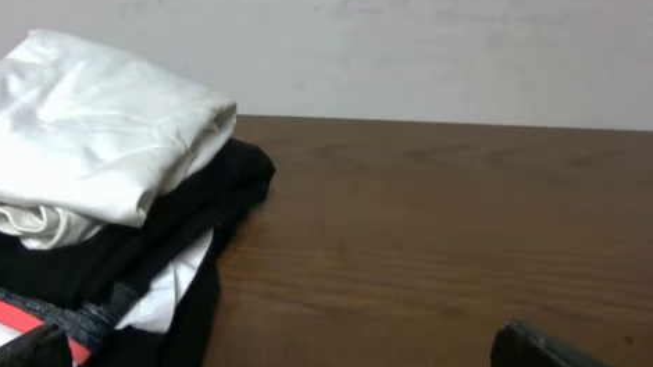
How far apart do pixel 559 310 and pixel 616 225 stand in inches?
6.26

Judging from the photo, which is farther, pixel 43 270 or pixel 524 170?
pixel 524 170

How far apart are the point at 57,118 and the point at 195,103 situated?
0.09 metres

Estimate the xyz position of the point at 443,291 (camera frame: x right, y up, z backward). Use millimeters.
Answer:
(88, -82, -353)

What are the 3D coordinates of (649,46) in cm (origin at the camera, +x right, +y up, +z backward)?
(40.9, 17.5, -61.3)

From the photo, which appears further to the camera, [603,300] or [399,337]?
[603,300]

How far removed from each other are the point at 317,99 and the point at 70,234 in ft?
1.38

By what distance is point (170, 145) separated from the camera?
274 mm

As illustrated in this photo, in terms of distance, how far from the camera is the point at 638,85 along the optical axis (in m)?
0.64

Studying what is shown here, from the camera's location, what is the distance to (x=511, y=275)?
1.235 ft

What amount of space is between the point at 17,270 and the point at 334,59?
44.7cm

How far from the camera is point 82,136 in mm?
249

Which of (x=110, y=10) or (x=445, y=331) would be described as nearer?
(x=445, y=331)

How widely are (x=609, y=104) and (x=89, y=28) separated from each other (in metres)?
0.69

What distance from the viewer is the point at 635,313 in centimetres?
35.4

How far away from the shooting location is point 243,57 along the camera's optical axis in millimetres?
564

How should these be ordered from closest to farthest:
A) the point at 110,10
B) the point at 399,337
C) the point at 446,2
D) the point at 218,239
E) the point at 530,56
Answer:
the point at 399,337, the point at 218,239, the point at 110,10, the point at 446,2, the point at 530,56

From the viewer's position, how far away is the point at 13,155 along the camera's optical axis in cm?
22.4

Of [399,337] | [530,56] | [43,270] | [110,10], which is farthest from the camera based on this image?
[530,56]

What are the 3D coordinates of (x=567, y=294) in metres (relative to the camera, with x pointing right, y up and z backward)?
(0.185, -0.086, -0.365)

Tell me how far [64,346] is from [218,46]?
0.51 metres

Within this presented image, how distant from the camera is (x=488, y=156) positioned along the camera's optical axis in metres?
0.56

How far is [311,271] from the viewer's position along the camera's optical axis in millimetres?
355
